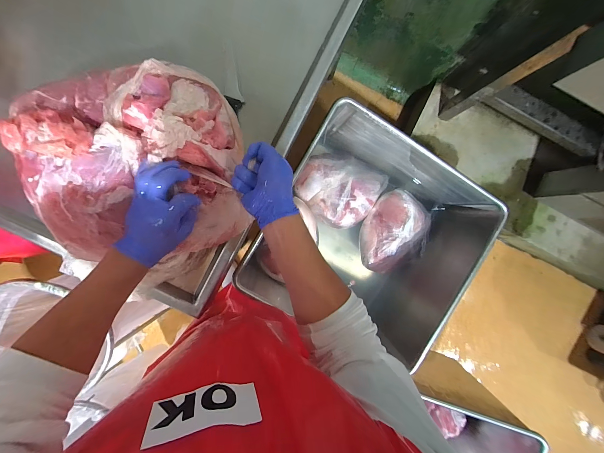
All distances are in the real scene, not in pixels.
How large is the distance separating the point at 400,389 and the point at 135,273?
0.393 metres

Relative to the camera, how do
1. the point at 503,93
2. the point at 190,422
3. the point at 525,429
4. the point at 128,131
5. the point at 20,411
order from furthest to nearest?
the point at 503,93, the point at 525,429, the point at 128,131, the point at 20,411, the point at 190,422

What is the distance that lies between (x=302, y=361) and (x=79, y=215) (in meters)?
0.385

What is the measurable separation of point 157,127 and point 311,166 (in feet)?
2.205

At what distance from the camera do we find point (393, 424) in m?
0.250

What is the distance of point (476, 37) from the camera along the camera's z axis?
95.7cm

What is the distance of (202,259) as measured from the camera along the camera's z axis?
606 millimetres

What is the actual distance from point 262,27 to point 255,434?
0.760 meters

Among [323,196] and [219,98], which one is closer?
[219,98]

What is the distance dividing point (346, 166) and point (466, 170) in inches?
28.66

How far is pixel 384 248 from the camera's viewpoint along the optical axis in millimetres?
967

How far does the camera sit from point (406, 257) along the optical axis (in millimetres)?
1144

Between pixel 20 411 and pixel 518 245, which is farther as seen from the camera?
pixel 518 245

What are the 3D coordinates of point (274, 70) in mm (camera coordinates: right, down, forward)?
(-65, -375, 616)

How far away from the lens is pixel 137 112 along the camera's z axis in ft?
1.226

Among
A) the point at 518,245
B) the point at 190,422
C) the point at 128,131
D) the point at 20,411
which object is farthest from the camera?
the point at 518,245

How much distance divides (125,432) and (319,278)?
0.866 ft

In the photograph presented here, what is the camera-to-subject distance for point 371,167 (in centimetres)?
108.4

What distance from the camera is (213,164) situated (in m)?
0.410

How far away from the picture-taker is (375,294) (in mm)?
1191

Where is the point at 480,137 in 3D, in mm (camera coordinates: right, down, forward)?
(863, -428, 1235)

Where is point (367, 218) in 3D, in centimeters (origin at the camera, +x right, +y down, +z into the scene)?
(26.1, -3.1, 101.8)

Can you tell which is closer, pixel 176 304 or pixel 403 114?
pixel 176 304
